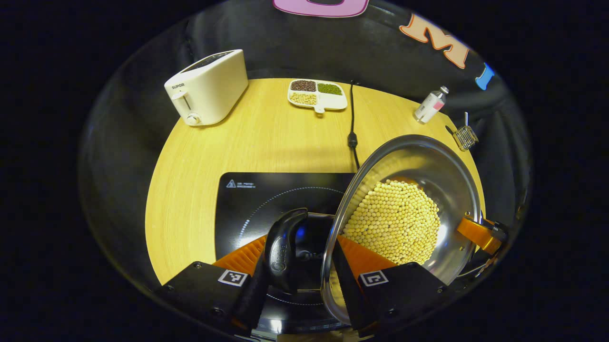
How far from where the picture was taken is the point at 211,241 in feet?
0.644

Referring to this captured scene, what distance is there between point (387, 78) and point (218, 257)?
673 millimetres

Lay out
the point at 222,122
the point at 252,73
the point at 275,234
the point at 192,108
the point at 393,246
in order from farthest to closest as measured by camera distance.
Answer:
1. the point at 252,73
2. the point at 222,122
3. the point at 192,108
4. the point at 393,246
5. the point at 275,234

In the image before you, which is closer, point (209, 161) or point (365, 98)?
point (209, 161)

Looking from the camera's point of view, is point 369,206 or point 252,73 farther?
point 252,73

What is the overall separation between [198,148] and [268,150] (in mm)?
161

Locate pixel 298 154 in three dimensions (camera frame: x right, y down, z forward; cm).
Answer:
(-1.2, -3.9, 28.7)

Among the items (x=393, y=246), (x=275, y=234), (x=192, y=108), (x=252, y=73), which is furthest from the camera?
(x=252, y=73)

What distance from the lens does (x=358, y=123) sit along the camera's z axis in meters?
0.344

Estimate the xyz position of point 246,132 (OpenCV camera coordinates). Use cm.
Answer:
(-12.4, -9.9, 29.9)

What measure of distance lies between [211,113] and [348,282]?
36.6 centimetres

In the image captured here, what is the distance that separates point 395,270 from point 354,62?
1.806 ft

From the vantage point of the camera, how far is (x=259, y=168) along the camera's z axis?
10.45 inches

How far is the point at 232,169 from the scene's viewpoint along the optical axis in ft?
0.849

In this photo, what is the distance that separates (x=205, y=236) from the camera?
0.649 ft

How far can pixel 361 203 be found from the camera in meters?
0.178

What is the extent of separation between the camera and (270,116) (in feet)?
1.069

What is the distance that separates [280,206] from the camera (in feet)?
0.629

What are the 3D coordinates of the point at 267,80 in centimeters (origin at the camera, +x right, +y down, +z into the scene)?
(-12.2, -34.1, 40.2)

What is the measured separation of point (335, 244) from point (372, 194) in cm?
10.0

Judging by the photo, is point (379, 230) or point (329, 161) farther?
point (329, 161)

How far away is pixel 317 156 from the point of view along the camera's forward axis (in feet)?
0.947

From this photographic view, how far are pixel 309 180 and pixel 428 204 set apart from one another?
0.202 m
